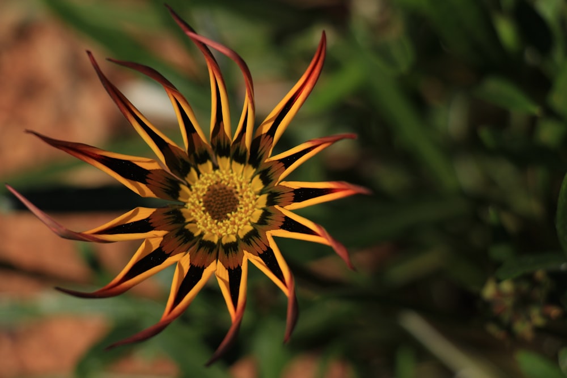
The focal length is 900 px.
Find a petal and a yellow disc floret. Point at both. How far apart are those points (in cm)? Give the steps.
Petal: pixel (123, 169), depth ≈ 18.0 cm
Yellow disc floret: pixel (222, 203), depth ≈ 19.9 cm
Offset in the image plane ≈ 2.0 cm
Depth offset = 19.9 - 18.0 = 1.9 cm
Straight-line distance = √(offset in the image plane² + depth offset²) = √(2.0² + 1.9²) = 2.8 cm
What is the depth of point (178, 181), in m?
0.198
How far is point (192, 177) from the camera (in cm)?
19.9
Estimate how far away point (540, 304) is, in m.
0.225
